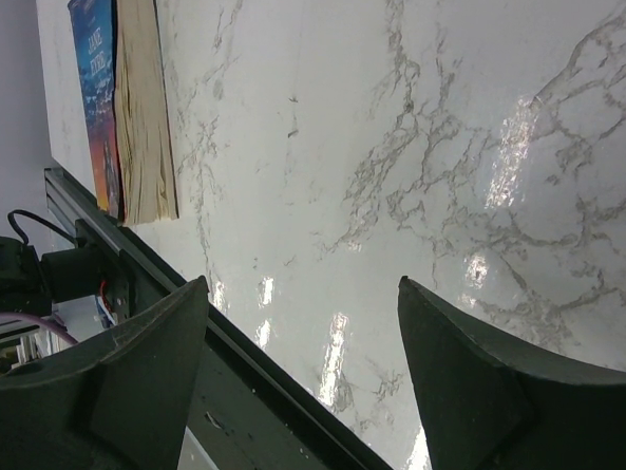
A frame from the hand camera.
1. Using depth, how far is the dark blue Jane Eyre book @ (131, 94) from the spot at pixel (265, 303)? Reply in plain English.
The distance is about 19.7 cm.
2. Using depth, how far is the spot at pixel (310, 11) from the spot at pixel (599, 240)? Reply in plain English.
The distance is about 16.7 cm.
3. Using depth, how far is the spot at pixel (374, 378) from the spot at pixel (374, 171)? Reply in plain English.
The distance is about 10.9 cm.
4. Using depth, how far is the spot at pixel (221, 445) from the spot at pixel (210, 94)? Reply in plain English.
The distance is about 29.2 cm.
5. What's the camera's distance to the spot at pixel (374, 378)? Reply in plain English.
About 22.0 cm.
